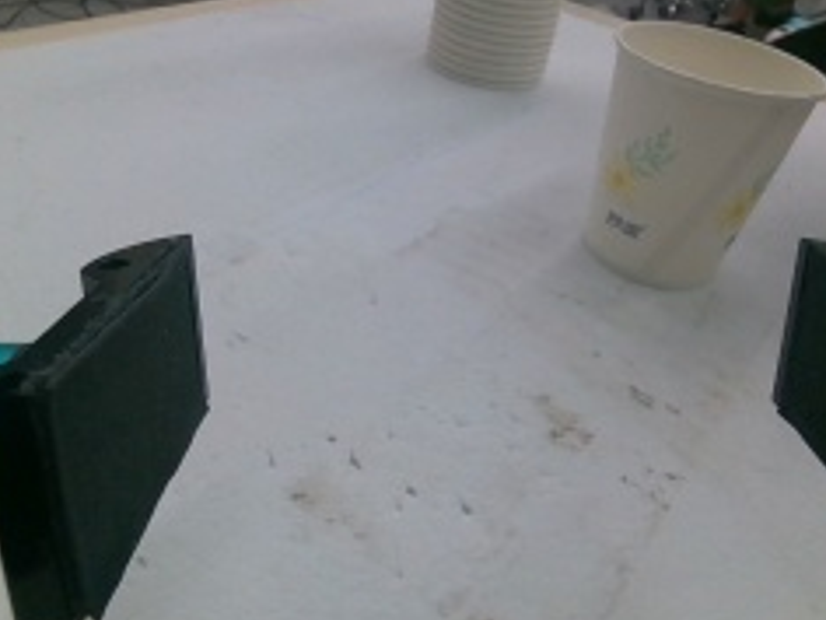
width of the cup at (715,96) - 5.7 centimetres
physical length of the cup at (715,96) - 9.7 centimetres
